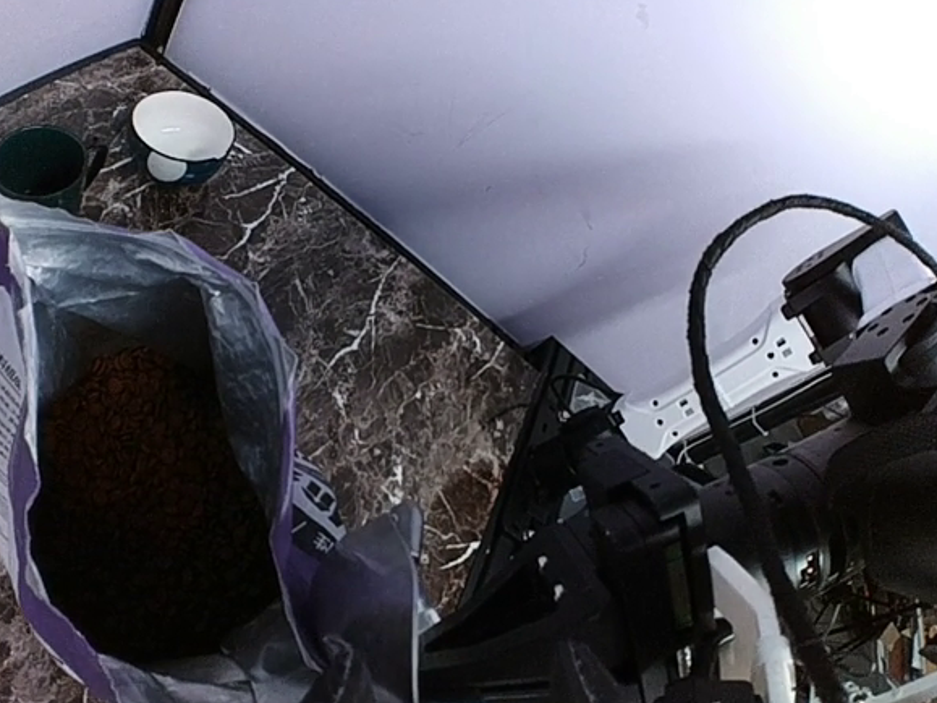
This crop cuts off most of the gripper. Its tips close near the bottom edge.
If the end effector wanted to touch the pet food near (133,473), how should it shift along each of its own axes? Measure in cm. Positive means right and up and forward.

[-17.0, -6.4, 15.0]

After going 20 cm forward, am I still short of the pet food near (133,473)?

no

